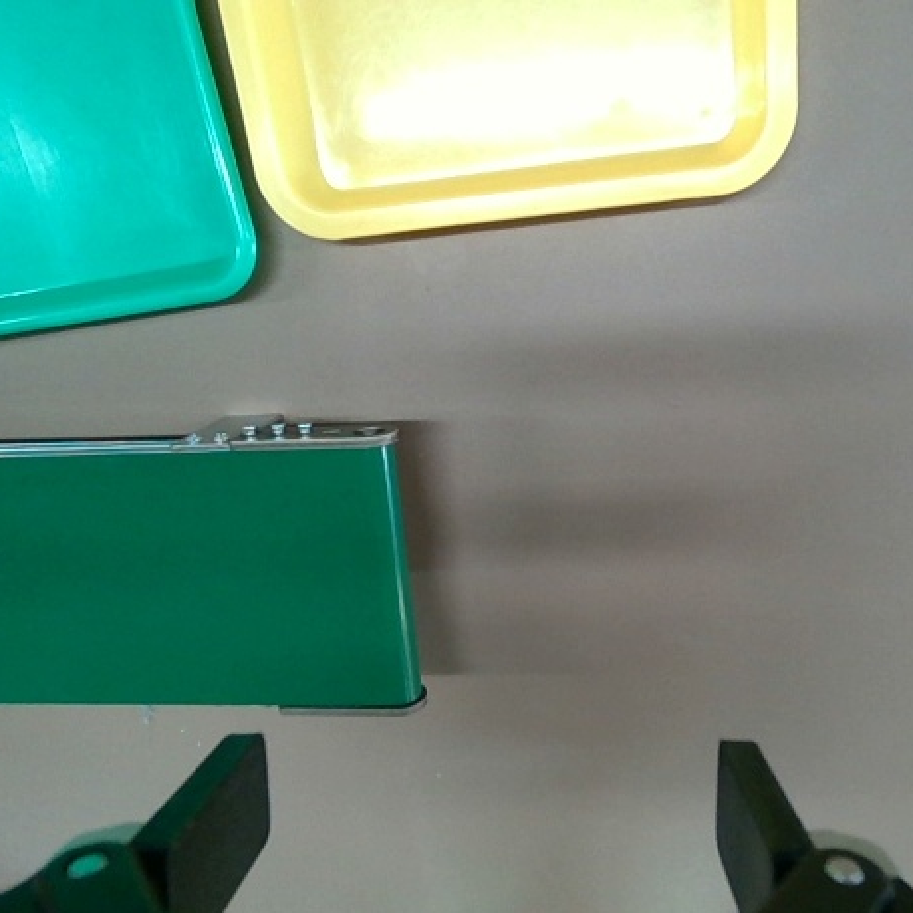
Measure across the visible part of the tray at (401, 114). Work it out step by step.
True span ~ 26.4 cm
Edges: (247, 119), (792, 119)
Span in pixels = 792 - 247 = 545 px
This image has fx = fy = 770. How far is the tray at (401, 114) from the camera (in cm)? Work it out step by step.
Depth = focal length * true span / span in pixels = 770 * 26.4 / 545 = 37.3 cm
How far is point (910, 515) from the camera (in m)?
0.444
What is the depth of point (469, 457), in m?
0.452
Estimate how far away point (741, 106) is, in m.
0.377
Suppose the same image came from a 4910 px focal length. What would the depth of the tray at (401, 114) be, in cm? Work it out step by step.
Depth = focal length * true span / span in pixels = 4910 * 26.4 / 545 = 237.8 cm
